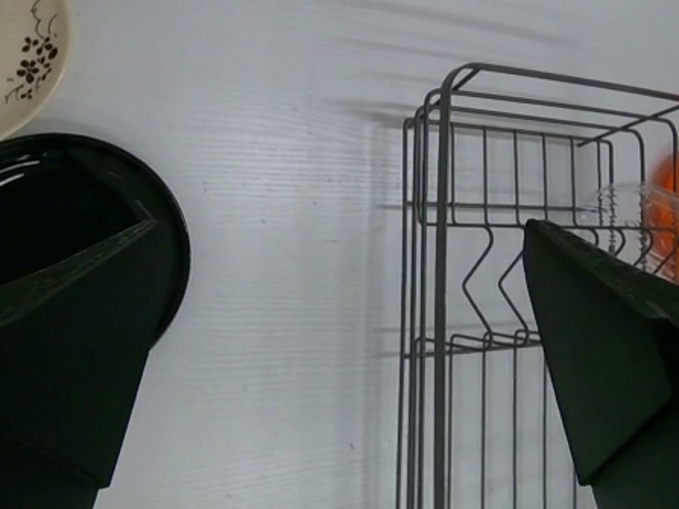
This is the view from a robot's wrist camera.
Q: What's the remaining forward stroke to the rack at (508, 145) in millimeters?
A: 251
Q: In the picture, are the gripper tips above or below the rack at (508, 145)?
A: below
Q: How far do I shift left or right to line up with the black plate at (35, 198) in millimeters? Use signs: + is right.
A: -186
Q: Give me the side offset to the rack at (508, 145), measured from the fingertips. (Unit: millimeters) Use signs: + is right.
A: 127
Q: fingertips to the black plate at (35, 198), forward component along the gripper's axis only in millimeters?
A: 122
